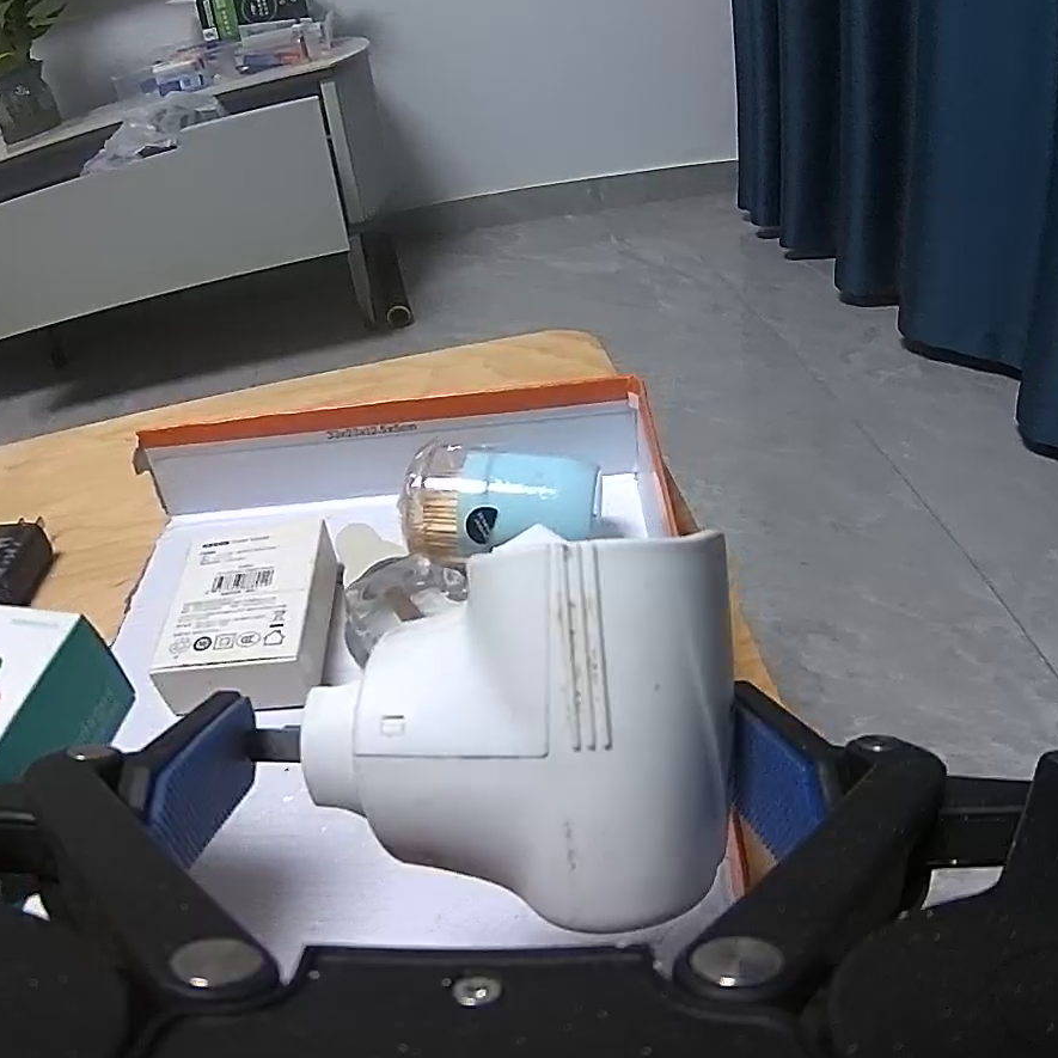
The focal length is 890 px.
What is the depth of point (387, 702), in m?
0.115
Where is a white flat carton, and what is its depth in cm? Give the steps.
Position in the image: (245, 616)
Endpoints: (165, 614), (336, 608)
Apparent size = sqrt((336 - 165)**2 + (614 - 608)**2) = 171 px
Real size ~ 6.5 cm
Depth = focal length * real size / apparent size = 890 * 6.5 / 171 = 33.8 cm
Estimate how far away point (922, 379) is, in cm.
110.8
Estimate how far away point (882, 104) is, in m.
1.096
